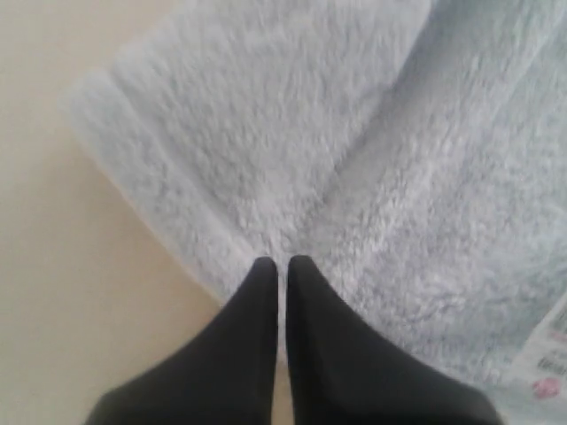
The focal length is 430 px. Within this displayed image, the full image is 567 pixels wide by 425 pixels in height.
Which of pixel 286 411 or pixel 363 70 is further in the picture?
pixel 363 70

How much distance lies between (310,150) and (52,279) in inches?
4.01

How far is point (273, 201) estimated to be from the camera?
160 millimetres

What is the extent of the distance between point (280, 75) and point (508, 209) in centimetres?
9.9

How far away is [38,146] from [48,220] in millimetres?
28

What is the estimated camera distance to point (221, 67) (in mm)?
169

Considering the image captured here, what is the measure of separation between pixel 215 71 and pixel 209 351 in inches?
4.84

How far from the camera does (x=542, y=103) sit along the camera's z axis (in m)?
0.169

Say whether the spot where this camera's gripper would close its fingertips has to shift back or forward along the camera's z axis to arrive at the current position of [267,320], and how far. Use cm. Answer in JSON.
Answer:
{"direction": "back", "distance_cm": 3.8}

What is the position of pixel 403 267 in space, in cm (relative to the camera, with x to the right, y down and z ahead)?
(4.3, 2.7, 15.6)

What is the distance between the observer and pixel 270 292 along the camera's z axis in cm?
9.3

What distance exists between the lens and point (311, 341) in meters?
0.074

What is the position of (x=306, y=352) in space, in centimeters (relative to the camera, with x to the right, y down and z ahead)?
(0.4, 2.7, 7.4)

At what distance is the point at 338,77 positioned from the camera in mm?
169

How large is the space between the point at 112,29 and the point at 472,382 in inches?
7.25

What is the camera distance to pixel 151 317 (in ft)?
0.498

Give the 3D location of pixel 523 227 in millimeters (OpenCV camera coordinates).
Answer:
(88, 12, 160)

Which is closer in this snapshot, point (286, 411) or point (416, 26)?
point (286, 411)

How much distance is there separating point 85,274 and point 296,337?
9.3 centimetres

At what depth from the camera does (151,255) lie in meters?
0.156

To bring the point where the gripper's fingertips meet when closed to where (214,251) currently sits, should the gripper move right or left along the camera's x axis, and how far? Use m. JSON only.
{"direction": "left", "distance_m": 0.026}

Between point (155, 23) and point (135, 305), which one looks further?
point (155, 23)

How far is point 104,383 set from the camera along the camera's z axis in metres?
0.147

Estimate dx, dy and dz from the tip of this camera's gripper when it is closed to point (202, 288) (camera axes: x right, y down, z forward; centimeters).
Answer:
(-3.0, 0.2, 3.5)

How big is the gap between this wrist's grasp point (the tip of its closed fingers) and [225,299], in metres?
0.039
